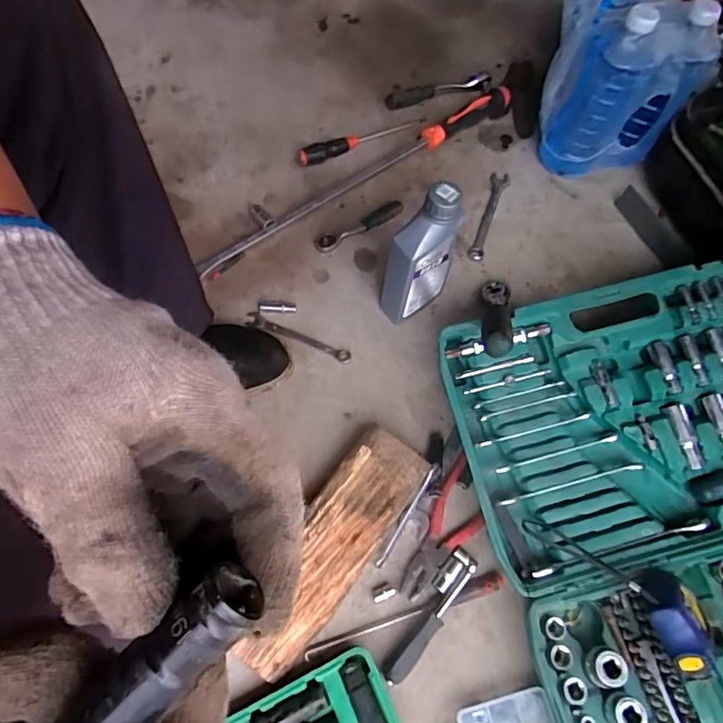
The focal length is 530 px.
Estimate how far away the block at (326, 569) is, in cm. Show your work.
Edge pixels: (402, 441), (248, 668)
Actual size parallel to the image plane ~ 31.0 cm
Size in pixels = sqrt((402 - 248)**2 + (668 - 441)**2) = 274 px
Distance from the camera = focal length * actual size / size in pixels = 530 * 31.0 / 274 = 60.0 cm
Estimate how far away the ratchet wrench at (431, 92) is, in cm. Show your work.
Edge pixels: (384, 102), (491, 80)
Actual size parallel to the image plane ~ 19.7 cm
Size in pixels = sqrt((491 - 384)**2 + (102 - 80)**2) = 109 px
Distance from the camera = focal length * actual size / size in pixels = 530 * 19.7 / 109 = 95.8 cm
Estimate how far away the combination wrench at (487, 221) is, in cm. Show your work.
Edge pixels: (500, 177), (474, 261)
Actual size parallel to the image plane ~ 14.4 cm
Size in pixels = sqrt((500 - 474)**2 + (261 - 177)**2) = 88 px
Distance from the camera = focal length * actual size / size in pixels = 530 * 14.4 / 88 = 86.7 cm
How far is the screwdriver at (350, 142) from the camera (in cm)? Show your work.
Edge pixels: (299, 165), (422, 119)
Actual size parallel to the image plane ~ 22.0 cm
Size in pixels = sqrt((422 - 299)**2 + (165 - 119)**2) = 131 px
Distance from the camera = focal length * actual size / size in pixels = 530 * 22.0 / 131 = 89.0 cm
